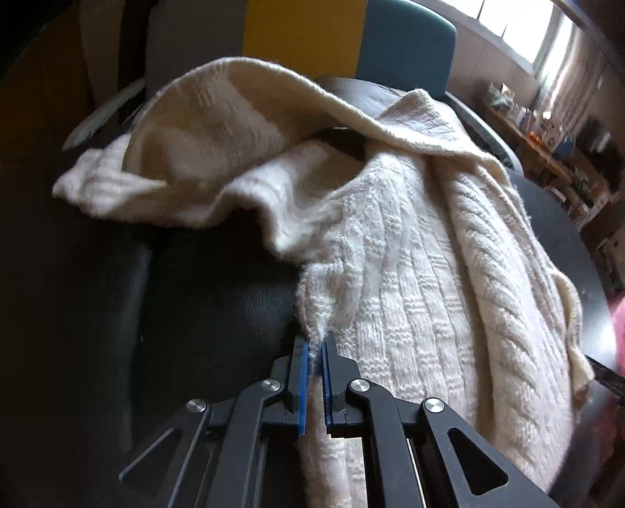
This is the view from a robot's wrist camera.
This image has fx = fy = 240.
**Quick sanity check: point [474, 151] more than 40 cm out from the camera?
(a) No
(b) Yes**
(a) No

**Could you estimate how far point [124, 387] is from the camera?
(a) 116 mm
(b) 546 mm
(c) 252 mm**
(a) 116 mm

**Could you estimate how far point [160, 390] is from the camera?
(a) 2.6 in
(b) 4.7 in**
(b) 4.7 in

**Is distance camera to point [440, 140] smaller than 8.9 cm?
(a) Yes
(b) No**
(b) No

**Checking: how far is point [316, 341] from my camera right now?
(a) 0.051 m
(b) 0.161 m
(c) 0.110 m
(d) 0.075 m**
(c) 0.110 m

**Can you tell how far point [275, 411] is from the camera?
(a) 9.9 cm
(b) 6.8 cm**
(b) 6.8 cm

